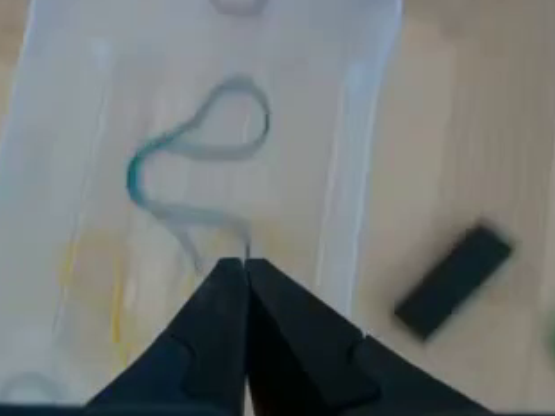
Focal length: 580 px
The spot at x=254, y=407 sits 9 cm from the camera.
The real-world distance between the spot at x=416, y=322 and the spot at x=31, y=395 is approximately 18 cm.
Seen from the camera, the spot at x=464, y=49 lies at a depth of 30 cm.
